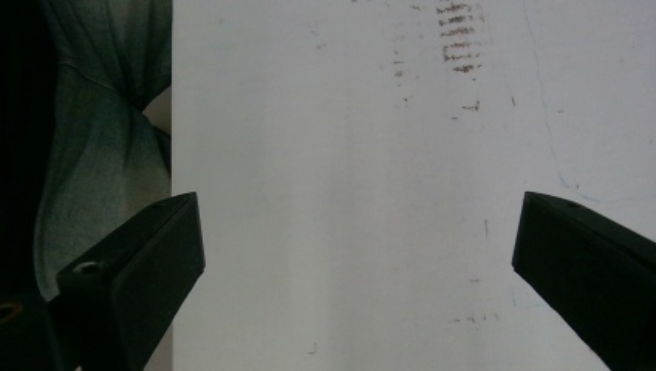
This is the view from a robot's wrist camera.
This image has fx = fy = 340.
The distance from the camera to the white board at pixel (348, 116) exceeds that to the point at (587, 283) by 195 millimetres.
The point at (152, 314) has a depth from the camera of 70 millimetres.
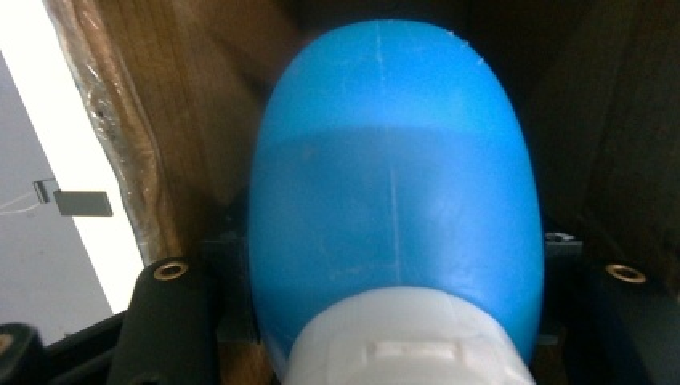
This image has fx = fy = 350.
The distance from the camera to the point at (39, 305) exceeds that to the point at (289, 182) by 1150 millimetres.
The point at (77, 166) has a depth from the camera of 263 millimetres.
